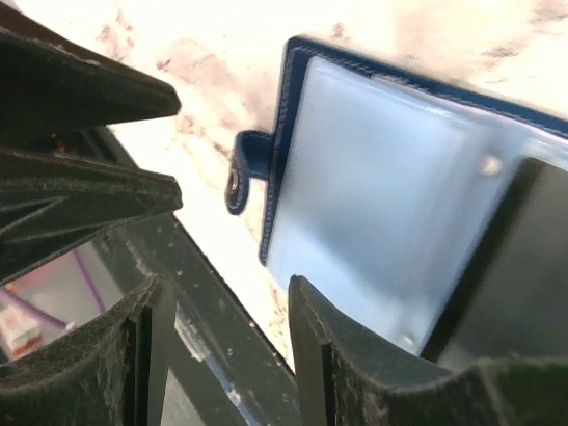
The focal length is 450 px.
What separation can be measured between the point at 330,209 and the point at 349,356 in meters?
0.087

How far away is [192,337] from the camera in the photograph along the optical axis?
0.295 metres

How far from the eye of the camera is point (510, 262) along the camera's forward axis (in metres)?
0.124

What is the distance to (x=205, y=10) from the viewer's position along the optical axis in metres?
0.198

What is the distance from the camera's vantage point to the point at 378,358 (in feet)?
0.259

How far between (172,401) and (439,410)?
1.157ft

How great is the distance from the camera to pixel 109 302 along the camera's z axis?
392 millimetres

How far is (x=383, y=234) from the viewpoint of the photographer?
0.149 metres

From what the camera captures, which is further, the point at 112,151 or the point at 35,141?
the point at 112,151

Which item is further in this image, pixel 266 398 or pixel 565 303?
pixel 266 398

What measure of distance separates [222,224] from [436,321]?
0.123 m

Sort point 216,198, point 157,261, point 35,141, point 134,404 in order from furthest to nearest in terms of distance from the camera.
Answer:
1. point 157,261
2. point 216,198
3. point 35,141
4. point 134,404

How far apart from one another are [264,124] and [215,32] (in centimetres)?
4.7

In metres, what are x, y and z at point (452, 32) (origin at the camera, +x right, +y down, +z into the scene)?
(0.046, -0.049, 0.128)

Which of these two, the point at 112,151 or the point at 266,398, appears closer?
the point at 266,398

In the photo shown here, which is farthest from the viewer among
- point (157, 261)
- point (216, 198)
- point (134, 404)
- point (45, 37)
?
point (157, 261)

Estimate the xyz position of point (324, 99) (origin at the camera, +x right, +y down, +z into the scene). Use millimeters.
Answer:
(13, -36, 148)

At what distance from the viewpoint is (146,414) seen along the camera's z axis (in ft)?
0.346

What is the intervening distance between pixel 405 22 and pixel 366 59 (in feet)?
0.050

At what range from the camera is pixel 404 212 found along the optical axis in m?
0.142

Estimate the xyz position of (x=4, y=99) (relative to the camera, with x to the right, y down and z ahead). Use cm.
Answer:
(-9.7, -4.0, 14.9)

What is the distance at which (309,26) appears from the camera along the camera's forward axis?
161 mm

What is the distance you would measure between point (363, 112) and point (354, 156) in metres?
0.015
